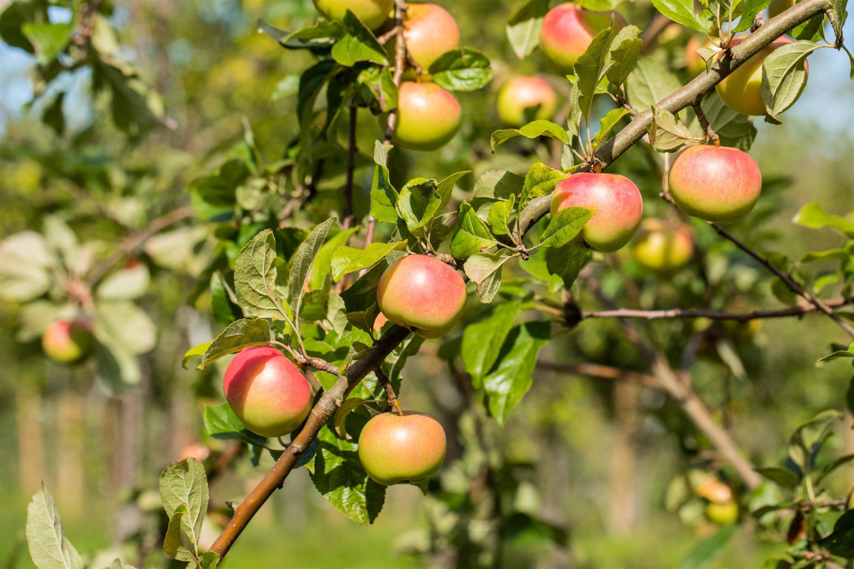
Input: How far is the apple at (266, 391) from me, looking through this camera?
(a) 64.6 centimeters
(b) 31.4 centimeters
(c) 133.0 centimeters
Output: (a)
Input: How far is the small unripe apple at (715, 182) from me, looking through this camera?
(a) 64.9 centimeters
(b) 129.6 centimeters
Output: (a)
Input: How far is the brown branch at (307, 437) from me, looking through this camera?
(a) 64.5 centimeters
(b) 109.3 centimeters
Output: (a)
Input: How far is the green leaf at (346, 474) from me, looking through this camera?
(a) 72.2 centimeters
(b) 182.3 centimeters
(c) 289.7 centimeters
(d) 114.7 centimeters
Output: (a)
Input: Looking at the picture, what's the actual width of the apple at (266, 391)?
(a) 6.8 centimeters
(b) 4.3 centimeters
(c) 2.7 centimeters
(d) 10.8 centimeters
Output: (a)
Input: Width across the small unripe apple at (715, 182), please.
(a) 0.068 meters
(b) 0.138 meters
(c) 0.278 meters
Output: (a)
